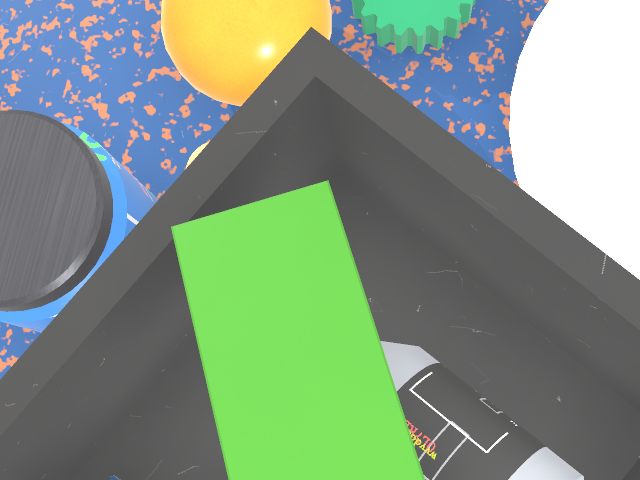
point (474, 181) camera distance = 30 cm.
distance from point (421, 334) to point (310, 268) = 14 cm.
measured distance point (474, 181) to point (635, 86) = 16 cm.
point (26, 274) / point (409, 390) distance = 13 cm.
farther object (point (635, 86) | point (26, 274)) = Point (635, 86).
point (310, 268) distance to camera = 28 cm.
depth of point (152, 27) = 45 cm.
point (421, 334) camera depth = 41 cm.
